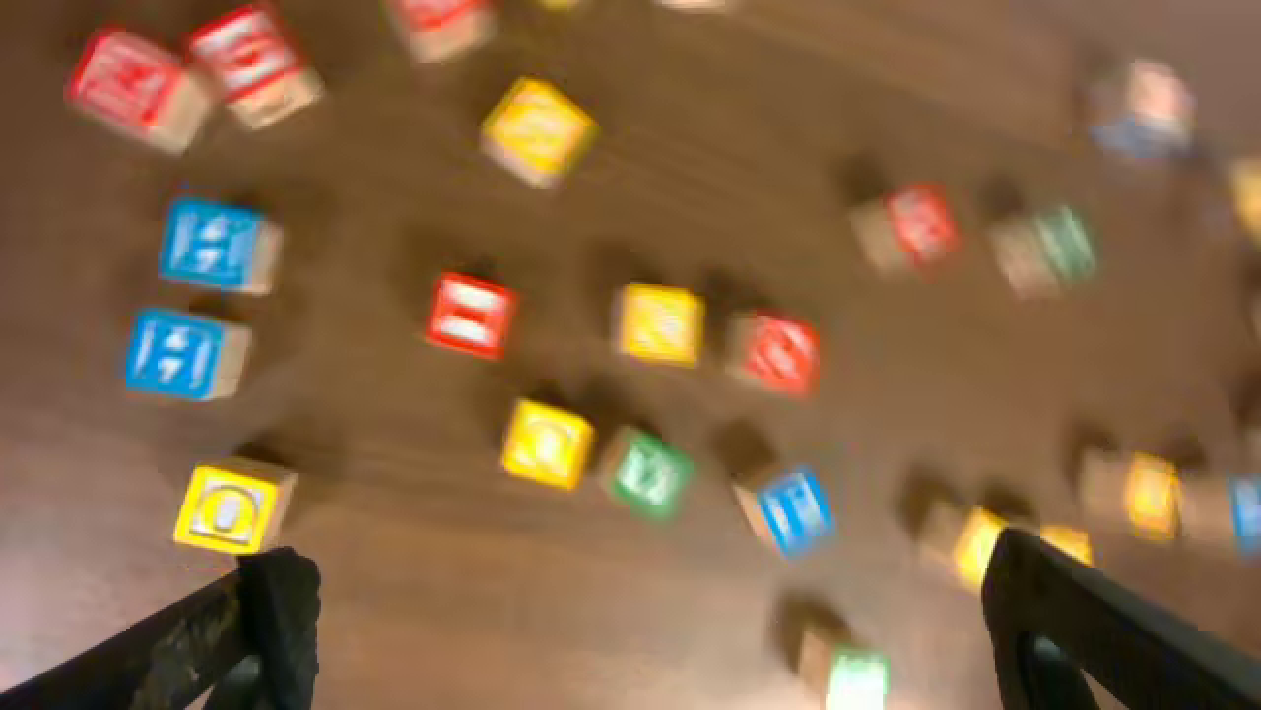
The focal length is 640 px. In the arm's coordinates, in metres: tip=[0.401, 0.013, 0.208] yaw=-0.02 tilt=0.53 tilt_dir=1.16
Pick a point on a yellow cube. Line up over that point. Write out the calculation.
Yellow cube: pixel (548, 432)
Spot straight below the gripper: (534, 444)
Gap right in the picture ≈ 0.006 m
Gap up in the picture ≈ 0.005 m
Picture right, in the arm's axes = (cos(yaw), sin(yaw)) = (cos(-0.02), sin(-0.02)) = (1.000, -0.020)
Picture up, in the arm's axes = (-sin(yaw), cos(yaw)) = (0.020, 1.000)
Move = gap right * picture right + gap up * picture up = 0.006 * (1.000, -0.020) + 0.005 * (0.020, 1.000) = (0.006, 0.005) m
New position = tip + move = (0.401, 0.013) + (0.006, 0.005) = (0.407, 0.018) m
Length of the move = sqrt(0.006^2 + 0.005^2) = 0.008 m
Lined up before moving (within 0.02 m)? 0.008 < 0.02, so yes
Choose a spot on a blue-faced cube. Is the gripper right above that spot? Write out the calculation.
Blue-faced cube: pixel (221, 245)
Spot straight below the gripper: (534, 444)
Gap right in the picture ≈ -0.124 m
Gap up in the picture ≈ 0.080 m
Picture right, in the arm's axes = (cos(yaw), sin(yaw)) = (cos(-0.02), sin(-0.02)) = (1.000, -0.020)
Picture up, in the arm's axes = (-sin(yaw), cos(yaw)) = (0.020, 1.000)
Move = gap right * picture right + gap up * picture up = -0.124 * (1.000, -0.020) + 0.080 * (0.020, 1.000) = (-0.122, 0.082) m
New position = tip + move = (0.401, 0.013) + (-0.122, 0.082) = (0.279, 0.095) m
Length of the move = sqrt((-0.122)^2 + 0.082^2) = 0.147 m
Lined up (within 0.02 m)? 0.147 >= 0.02, so no
